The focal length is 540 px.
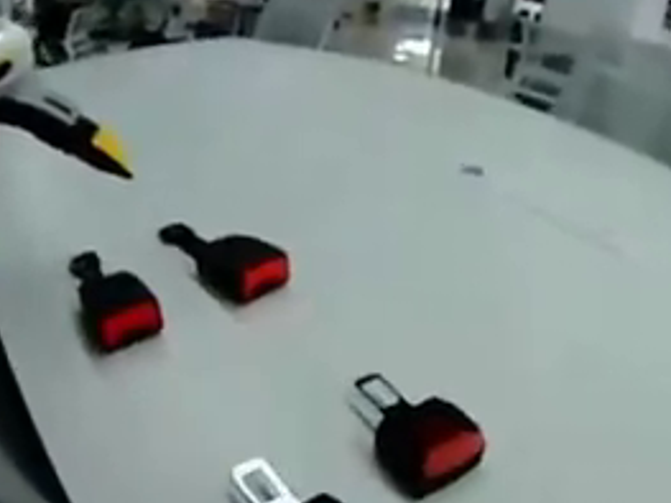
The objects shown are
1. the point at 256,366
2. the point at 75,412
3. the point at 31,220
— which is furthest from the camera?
the point at 31,220

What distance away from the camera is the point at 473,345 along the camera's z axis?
38.7cm

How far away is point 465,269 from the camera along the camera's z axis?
0.49m

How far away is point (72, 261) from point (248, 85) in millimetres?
783

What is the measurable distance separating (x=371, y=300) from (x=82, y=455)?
24.7cm

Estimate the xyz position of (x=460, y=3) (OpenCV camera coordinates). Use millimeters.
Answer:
(1163, -2507, 4873)

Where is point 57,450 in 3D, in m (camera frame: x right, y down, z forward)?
(-0.167, 0.108, 0.274)

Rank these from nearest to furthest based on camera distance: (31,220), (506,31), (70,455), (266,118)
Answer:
(70,455) → (31,220) → (266,118) → (506,31)

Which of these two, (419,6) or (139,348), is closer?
(139,348)

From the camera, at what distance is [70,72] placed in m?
1.44

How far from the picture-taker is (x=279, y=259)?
422 millimetres

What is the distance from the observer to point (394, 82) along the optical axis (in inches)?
50.31

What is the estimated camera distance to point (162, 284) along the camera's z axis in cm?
43.3

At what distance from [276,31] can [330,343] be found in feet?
5.91

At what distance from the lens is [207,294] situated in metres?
0.42

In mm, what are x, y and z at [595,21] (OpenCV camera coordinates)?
(1946, -1919, 3642)

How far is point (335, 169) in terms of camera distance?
0.69 meters

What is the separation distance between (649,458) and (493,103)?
106.5cm

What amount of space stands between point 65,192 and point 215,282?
1.032 feet

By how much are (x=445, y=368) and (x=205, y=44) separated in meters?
1.77

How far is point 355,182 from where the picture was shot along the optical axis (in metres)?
0.65

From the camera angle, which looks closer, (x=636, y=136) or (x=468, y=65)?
(x=636, y=136)
